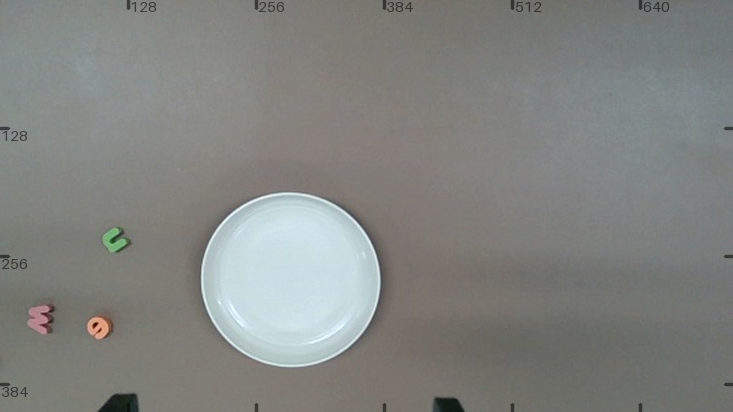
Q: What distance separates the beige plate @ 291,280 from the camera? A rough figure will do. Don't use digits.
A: five hundred seventy-one millimetres
